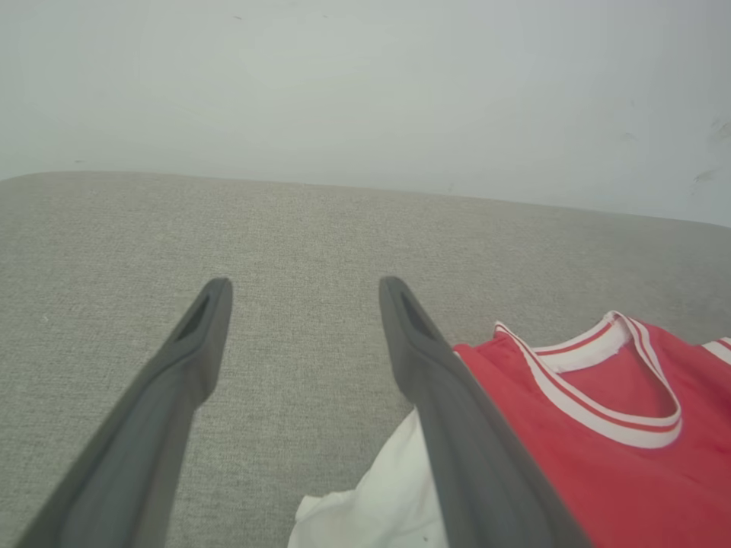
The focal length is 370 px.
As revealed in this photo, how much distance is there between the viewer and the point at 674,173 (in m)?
0.728

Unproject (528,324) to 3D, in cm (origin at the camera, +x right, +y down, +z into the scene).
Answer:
(12.6, 3.9, 31.0)

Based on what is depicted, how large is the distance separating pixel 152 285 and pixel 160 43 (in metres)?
0.406

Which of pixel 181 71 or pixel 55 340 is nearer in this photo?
pixel 55 340

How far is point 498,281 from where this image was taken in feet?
1.137

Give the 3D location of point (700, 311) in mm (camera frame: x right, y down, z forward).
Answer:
(305, 34, 368)

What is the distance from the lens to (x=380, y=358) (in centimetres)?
25.6

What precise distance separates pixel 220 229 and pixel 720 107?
0.834 meters

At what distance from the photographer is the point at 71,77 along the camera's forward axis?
479 millimetres

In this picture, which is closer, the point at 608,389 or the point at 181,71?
the point at 608,389

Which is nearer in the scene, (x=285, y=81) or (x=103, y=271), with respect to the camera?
(x=103, y=271)

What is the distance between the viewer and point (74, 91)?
1.614 ft

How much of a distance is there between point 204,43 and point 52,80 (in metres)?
0.237

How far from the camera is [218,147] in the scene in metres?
0.577

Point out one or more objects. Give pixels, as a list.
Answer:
- garment (595, 457)

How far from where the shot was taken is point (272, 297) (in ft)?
0.923

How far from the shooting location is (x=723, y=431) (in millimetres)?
257

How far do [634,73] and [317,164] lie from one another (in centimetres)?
51.1
